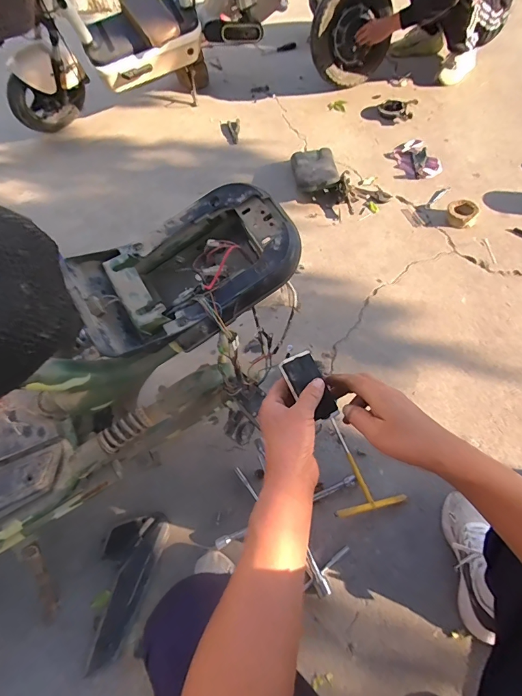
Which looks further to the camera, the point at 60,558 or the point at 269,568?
the point at 60,558

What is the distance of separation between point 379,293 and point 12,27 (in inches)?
66.59

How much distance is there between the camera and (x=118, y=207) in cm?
152.4

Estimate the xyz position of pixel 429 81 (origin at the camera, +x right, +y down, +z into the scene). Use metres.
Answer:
(0.763, -1.208, 1.728)

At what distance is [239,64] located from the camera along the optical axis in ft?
6.62

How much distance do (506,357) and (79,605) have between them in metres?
1.17

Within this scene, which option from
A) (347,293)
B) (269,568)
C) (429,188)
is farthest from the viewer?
(429,188)

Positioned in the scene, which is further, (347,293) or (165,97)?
(165,97)

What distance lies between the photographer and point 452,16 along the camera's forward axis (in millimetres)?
1431

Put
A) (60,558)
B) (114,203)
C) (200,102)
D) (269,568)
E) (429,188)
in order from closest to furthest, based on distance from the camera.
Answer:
(269,568)
(60,558)
(429,188)
(114,203)
(200,102)

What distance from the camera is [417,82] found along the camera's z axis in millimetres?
1730

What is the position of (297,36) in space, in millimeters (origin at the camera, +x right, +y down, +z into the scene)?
(200, -1696, 2072)

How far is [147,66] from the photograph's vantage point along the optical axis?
1.69m

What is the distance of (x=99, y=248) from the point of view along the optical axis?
142.4 centimetres

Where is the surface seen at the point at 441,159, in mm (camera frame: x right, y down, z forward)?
(691, -721, 1459)

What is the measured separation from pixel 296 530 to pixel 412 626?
0.57 meters

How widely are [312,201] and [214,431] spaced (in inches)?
37.06

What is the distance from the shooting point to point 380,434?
1.262 ft

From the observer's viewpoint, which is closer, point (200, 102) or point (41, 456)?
point (41, 456)

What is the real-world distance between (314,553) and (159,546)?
1.118 ft

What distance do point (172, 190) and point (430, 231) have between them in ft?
3.25

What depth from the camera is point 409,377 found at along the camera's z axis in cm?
100.8

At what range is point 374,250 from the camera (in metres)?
1.25
